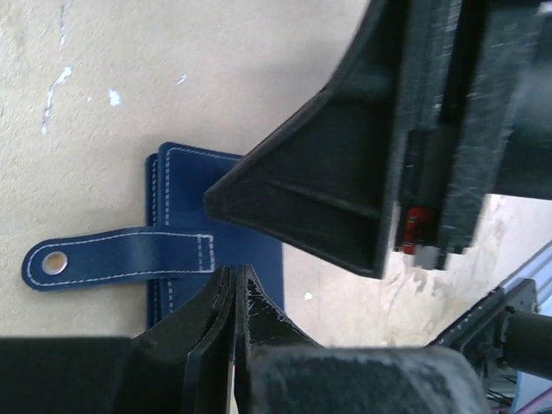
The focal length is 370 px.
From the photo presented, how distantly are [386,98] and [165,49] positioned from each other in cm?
12.4

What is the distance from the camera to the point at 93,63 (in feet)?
0.524

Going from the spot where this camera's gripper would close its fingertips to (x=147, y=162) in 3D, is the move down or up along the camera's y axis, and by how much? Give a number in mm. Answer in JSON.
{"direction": "up", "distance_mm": 48}

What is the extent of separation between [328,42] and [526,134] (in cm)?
18.0

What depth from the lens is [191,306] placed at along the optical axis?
9.5 centimetres

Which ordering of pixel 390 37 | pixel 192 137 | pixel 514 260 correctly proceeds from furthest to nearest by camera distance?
pixel 514 260 → pixel 192 137 → pixel 390 37

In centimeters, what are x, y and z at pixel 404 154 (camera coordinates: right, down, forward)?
(3.8, -1.5, 11.2)

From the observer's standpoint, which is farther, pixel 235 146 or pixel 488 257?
pixel 488 257

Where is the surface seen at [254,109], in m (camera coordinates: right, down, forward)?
(-0.013, -0.057, 0.216)

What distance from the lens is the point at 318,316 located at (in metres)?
0.252

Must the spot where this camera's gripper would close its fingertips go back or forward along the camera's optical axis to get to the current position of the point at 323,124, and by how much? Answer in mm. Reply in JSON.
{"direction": "back", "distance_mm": 26}

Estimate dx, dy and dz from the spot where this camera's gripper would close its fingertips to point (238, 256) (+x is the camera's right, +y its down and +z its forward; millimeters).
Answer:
(-4, -1, 44)

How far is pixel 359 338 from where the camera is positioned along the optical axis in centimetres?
27.9

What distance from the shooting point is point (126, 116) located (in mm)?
169

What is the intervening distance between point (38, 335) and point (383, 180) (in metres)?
0.153

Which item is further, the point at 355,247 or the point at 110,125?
the point at 110,125

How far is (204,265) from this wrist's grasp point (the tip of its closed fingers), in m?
0.034

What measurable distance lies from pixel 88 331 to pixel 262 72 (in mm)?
166

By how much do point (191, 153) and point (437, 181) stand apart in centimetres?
11.0

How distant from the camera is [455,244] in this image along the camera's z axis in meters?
0.114

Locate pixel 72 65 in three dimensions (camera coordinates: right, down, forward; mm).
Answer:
(-88, -61, 155)

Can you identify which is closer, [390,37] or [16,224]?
[390,37]

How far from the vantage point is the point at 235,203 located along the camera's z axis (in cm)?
15.2

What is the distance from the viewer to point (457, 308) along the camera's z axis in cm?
37.8

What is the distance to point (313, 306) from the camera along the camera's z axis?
24.8cm

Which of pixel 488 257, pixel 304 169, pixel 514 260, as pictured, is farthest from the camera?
pixel 514 260

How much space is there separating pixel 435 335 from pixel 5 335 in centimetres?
33.8
